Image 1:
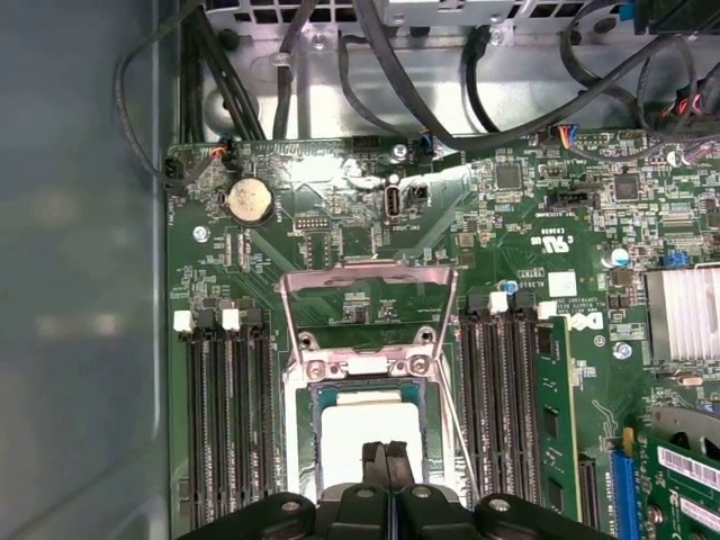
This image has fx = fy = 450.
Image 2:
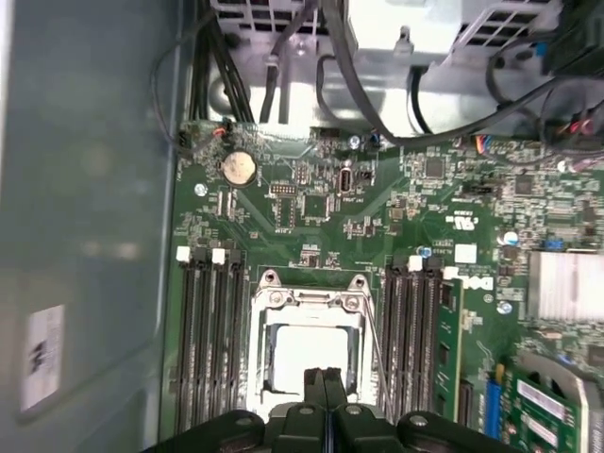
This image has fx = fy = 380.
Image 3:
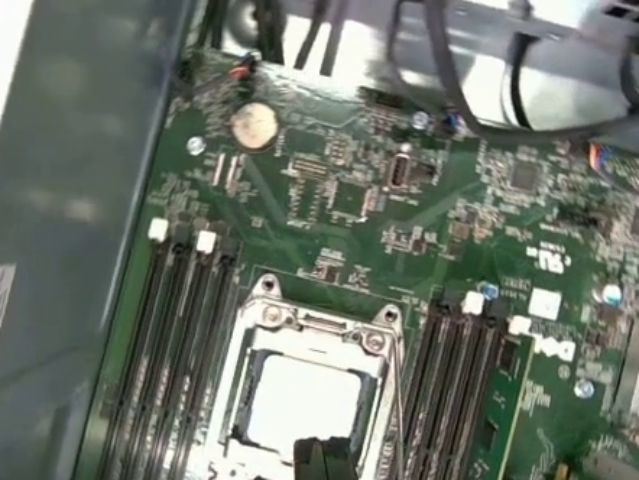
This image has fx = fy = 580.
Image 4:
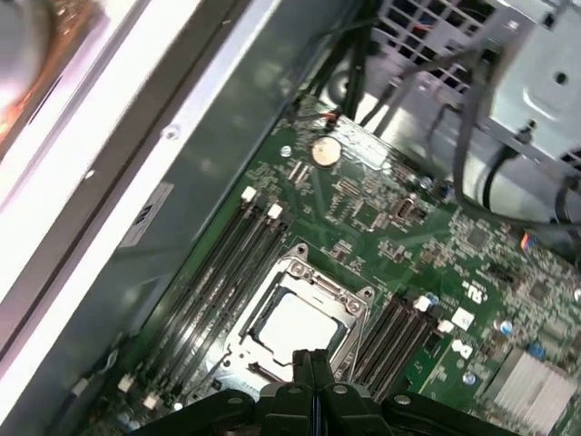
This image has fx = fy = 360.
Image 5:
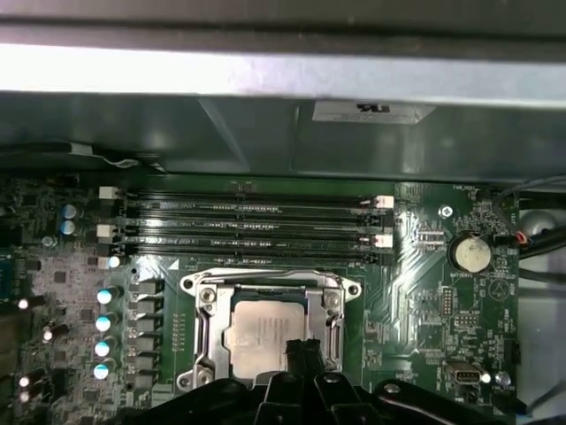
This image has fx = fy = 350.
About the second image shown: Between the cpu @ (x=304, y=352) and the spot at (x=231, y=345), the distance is 4.5 centimeters.
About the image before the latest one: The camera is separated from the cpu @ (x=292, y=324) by 24.6 centimeters.
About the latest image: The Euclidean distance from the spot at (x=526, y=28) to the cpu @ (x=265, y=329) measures 17.5 centimeters.
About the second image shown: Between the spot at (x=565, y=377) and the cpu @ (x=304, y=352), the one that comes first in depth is the spot at (x=565, y=377).
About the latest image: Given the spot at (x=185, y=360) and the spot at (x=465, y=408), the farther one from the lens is the spot at (x=185, y=360).
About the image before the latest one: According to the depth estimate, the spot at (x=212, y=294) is 25.2 centimeters from the camera.
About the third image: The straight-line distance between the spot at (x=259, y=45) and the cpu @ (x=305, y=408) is 16.8 centimeters.
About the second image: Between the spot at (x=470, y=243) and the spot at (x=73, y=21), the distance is 23.2 centimeters.
